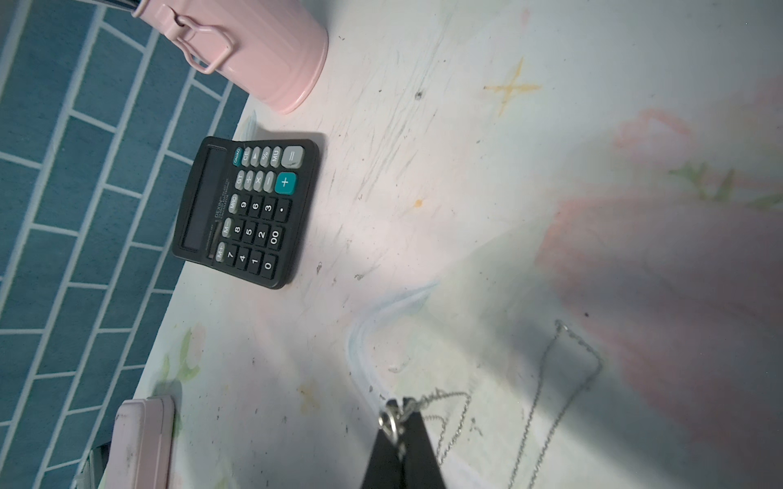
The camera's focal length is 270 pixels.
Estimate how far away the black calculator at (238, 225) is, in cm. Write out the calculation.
Physical size ≈ 11.7 cm
Edges: (226, 272), (262, 140)
Apparent size = √((262 − 226)² + (272 − 140)²) = 137 px
Distance from the camera = focal length × physical size ÷ apparent size = 270 × 11.7 ÷ 137 = 23.1 cm
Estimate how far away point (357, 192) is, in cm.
20.3
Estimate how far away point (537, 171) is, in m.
0.14
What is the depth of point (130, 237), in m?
0.37
